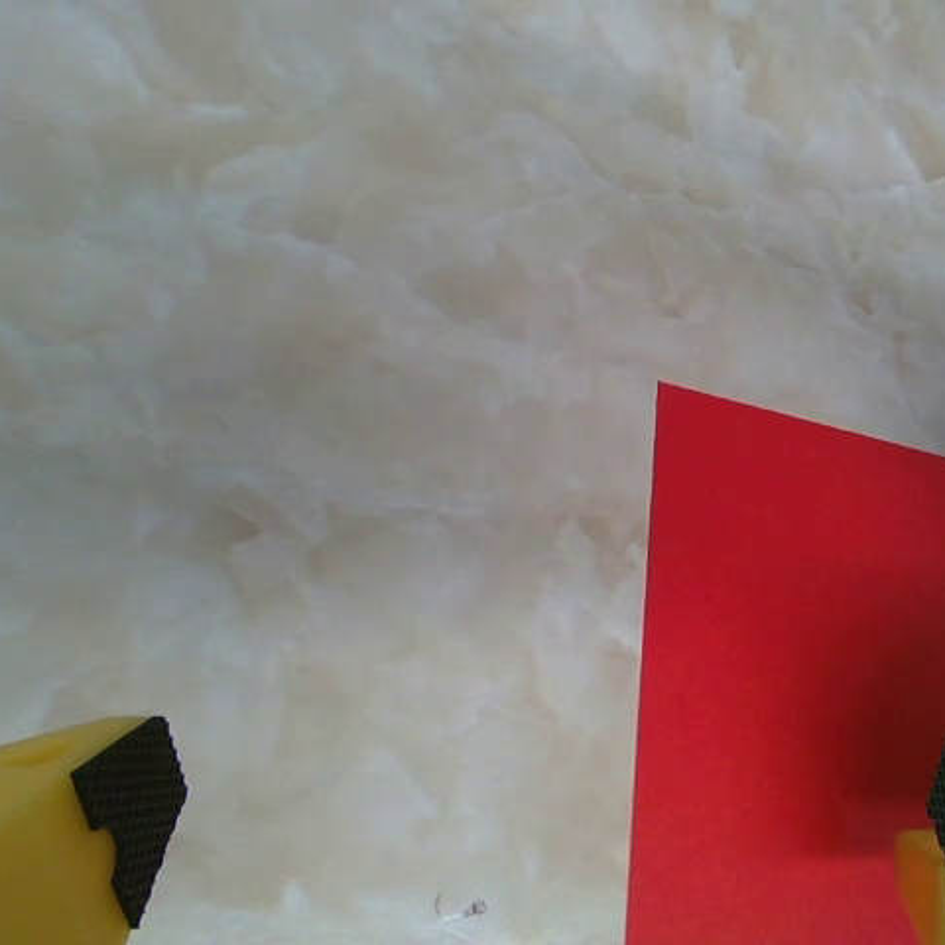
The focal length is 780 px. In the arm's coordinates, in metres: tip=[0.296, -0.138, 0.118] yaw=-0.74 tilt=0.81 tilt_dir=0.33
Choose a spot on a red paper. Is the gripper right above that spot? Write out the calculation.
Red paper: at (853, 591)
Going straight down, the gripper lands at: (359, 711)
Offset right in the picture ~ 0.160 m
Offset up in the picture ~ 0.035 m
Picture right, in the arm's axes = (cos(yaw), sin(yaw)) = (cos(-0.74), sin(-0.74)) = (0.738, -0.674)
Picture up, in the arm's axes = (-sin(yaw), cos(yaw)) = (0.674, 0.738)
Move = offset right * picture right + offset up * picture up = 0.160 * (0.738, -0.674) + 0.035 * (0.674, 0.738) = (0.142, -0.082) m
New position = tip + move = (0.296, -0.138) + (0.142, -0.082) = (0.438, -0.220) m
Length of the move = sqrt(0.142**2 + (-0.082)**2) = 0.164 m
Lined up (within 0.02 m)? 0.164 >= 0.02, so no
